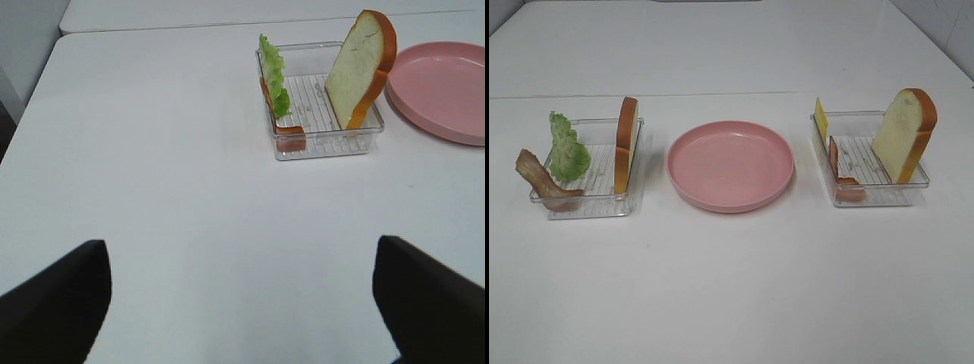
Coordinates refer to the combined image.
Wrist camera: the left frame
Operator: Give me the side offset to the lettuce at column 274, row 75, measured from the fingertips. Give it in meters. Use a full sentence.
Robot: The arm's lateral step to align the jaws with the lettuce at column 274, row 75 is 0.047 m right.
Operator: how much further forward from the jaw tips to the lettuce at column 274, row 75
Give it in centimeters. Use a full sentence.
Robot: The fingertips would draw level with the lettuce at column 274, row 75 after a forward move of 38.3 cm.
